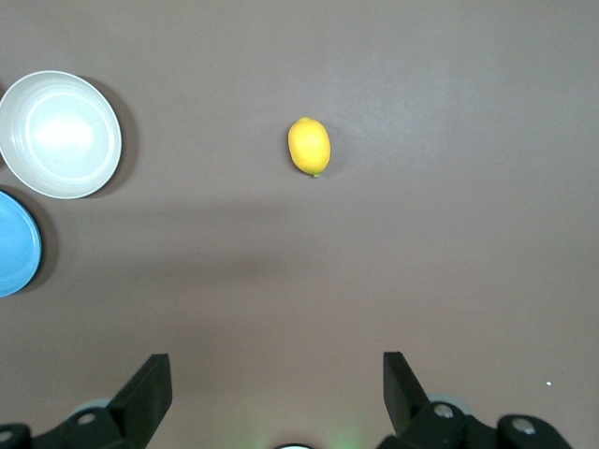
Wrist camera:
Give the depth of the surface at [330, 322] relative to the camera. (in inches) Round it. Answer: 25 inches
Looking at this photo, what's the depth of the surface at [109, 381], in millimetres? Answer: 670 millimetres
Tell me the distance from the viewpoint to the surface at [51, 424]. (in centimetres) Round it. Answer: 69 centimetres
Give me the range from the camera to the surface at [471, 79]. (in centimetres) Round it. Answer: 56 centimetres
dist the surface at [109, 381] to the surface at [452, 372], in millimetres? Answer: 636 millimetres
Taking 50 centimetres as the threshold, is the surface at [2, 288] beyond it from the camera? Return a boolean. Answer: true
